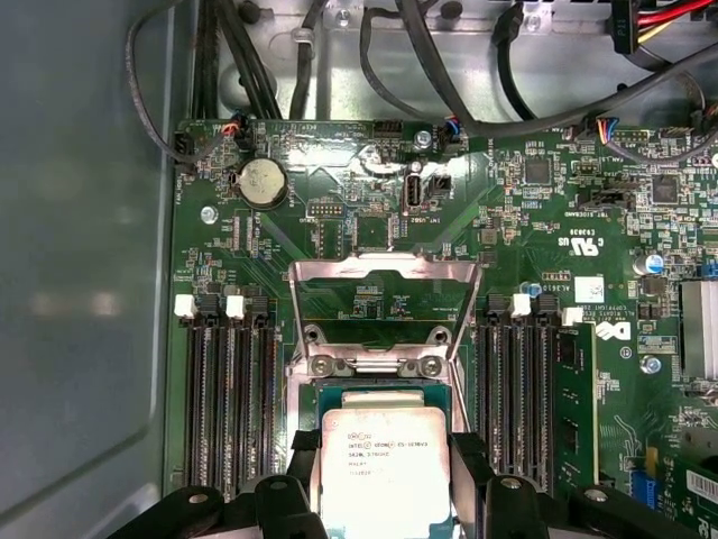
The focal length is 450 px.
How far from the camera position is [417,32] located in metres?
0.139

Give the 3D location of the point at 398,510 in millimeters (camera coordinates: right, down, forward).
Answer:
(13, 77, 144)

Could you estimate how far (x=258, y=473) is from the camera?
186mm

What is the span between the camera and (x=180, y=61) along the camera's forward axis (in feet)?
0.662

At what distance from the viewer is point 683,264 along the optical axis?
197mm

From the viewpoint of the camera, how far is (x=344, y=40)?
21.7cm

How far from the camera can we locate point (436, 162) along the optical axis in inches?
7.83

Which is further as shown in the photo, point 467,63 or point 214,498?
point 467,63

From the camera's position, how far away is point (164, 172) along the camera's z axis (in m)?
0.191

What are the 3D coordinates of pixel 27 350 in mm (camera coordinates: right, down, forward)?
(-86, 20, 114)

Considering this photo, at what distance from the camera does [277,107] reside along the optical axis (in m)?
0.213

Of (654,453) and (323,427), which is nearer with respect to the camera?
(323,427)

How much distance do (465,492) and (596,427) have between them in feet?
0.224

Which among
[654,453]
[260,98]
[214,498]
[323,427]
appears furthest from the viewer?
[260,98]

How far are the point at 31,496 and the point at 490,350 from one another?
0.164 metres

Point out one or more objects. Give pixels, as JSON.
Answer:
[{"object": "cover", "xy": [338, 271]}]

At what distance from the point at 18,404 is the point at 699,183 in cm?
26.7

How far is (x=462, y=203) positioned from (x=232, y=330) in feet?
0.375
